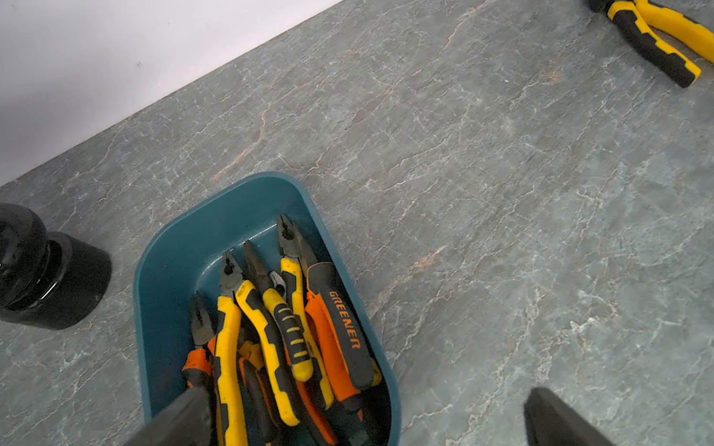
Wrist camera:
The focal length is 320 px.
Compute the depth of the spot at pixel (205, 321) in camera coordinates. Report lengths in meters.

Roughly 0.290 meters.

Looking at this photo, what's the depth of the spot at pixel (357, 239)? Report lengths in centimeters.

Close to 31.9 centimeters.

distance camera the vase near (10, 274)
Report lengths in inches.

Roughly 11.2 inches.

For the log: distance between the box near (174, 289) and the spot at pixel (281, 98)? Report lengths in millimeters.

Roughly 260 millimeters.

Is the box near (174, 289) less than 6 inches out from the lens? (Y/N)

N.

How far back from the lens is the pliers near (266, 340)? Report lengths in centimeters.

Looks like 23.9 centimeters.

